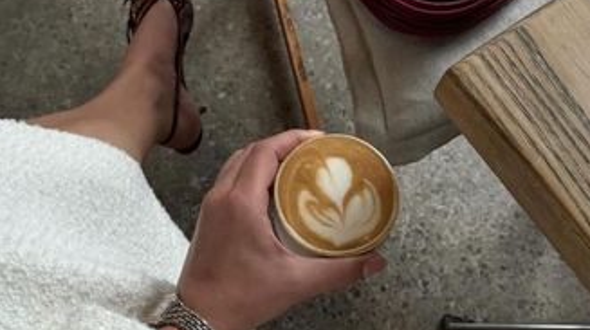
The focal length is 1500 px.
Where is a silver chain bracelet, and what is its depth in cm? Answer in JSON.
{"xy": [192, 329], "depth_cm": 100.8}
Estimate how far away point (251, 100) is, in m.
1.601
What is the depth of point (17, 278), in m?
1.008
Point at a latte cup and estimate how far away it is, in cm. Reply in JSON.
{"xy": [334, 197], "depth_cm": 99.8}
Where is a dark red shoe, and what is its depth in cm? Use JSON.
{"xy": [143, 2], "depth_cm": 146.9}
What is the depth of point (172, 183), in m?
1.562
